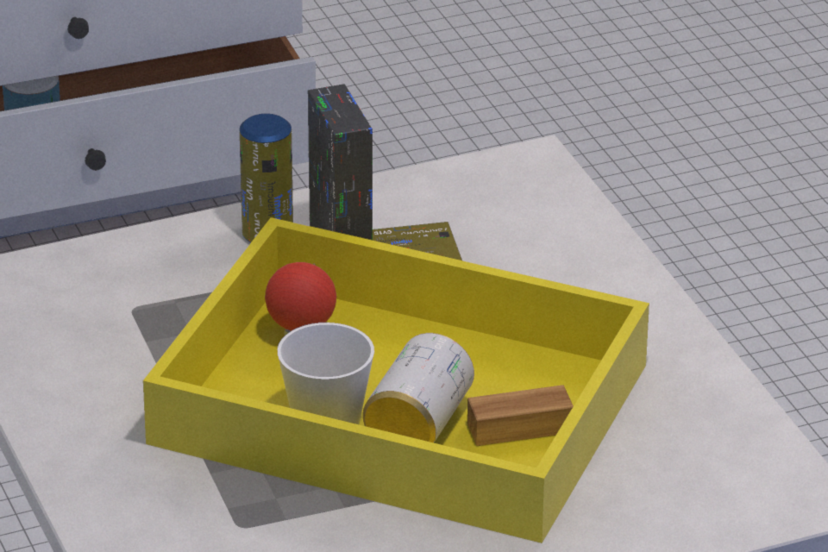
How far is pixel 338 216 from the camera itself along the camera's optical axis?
3471 mm

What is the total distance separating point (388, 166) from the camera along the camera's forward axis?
4.946m

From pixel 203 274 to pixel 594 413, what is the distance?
0.491 metres

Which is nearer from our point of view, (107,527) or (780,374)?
(107,527)

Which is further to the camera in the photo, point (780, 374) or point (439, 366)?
point (780, 374)

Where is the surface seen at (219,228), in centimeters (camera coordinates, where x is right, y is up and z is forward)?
(-20.2, 5.0, 361.6)

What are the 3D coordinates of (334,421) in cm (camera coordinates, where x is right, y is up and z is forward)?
(-7.4, -13.4, 321.5)

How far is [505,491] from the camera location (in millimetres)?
3171

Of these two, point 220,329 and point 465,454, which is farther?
point 220,329

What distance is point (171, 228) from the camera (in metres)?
3.614

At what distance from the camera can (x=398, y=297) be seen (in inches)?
136.77

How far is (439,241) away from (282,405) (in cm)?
29.3

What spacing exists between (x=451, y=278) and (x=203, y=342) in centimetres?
25.9

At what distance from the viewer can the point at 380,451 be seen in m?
3.202

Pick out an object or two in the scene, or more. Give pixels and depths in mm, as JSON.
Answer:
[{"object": "box", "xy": [339, 163], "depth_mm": 3436}, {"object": "block", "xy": [517, 415], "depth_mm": 3293}]

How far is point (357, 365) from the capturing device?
10.918ft

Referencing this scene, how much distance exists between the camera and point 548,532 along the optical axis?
320.0cm

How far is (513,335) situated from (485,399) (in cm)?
14.9
